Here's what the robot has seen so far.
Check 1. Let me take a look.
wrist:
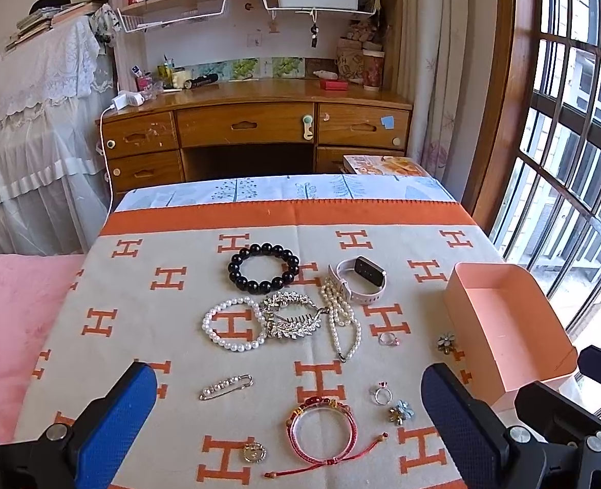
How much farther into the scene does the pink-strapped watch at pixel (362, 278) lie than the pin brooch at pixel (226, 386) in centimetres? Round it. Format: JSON {"answer_cm": 12}
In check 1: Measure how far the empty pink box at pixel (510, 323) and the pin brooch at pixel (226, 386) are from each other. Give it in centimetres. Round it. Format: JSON {"answer_cm": 35}
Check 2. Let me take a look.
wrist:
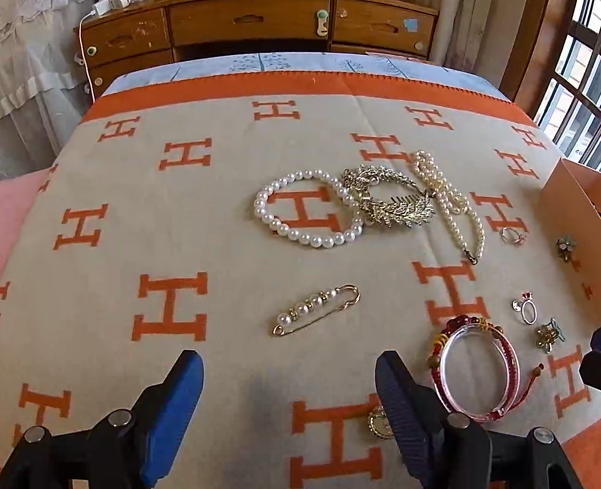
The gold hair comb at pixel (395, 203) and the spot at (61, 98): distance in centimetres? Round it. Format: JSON {"answer_cm": 119}
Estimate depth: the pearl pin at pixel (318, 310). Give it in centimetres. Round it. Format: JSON {"answer_cm": 17}
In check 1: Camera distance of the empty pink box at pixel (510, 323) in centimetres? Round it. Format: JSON {"answer_cm": 33}
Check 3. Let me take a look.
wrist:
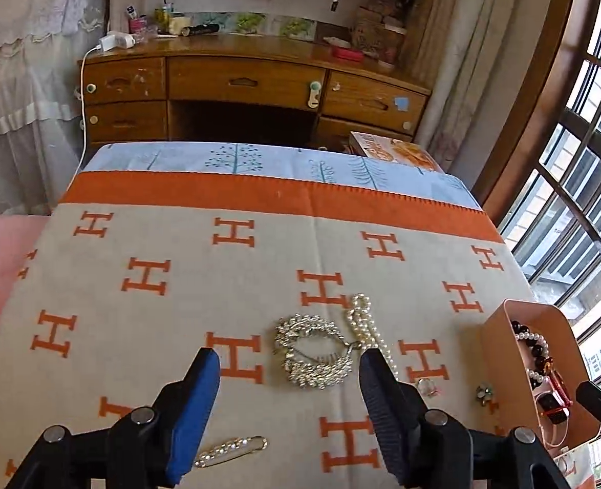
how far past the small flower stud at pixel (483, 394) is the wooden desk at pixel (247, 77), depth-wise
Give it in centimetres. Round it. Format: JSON {"answer_cm": 64}
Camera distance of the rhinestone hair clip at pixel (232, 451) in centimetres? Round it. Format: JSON {"answer_cm": 18}
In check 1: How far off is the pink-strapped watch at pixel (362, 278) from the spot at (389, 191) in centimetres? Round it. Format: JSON {"answer_cm": 26}
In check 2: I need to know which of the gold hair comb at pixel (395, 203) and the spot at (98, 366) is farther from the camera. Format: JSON {"answer": "gold hair comb at pixel (395, 203)"}
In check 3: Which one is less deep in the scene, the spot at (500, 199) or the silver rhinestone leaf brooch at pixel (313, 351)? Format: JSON {"answer": "silver rhinestone leaf brooch at pixel (313, 351)"}
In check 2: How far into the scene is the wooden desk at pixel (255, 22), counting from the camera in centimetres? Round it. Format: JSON {"answer_cm": 79}
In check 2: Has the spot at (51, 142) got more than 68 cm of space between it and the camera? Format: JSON {"answer": true}
